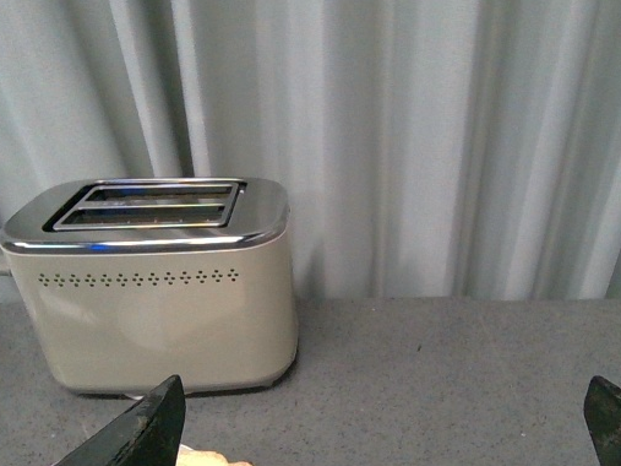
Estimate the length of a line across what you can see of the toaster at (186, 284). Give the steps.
Actual span ≈ 23.7 cm
Edge pixels: (18, 288), (291, 283)
Span in pixels = sqrt((291 - 18)^2 + (288 - 283)^2) = 273 px
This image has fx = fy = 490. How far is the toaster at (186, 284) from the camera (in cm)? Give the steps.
Depth = focal length * actual span / span in pixels = 490 * 23.7 / 273 = 42.5 cm
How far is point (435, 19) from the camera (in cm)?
49.3
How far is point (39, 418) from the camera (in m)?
0.47
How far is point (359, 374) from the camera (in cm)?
51.9
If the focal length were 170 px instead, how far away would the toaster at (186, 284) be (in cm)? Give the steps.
Depth = focal length * actual span / span in pixels = 170 * 23.7 / 273 = 14.8 cm
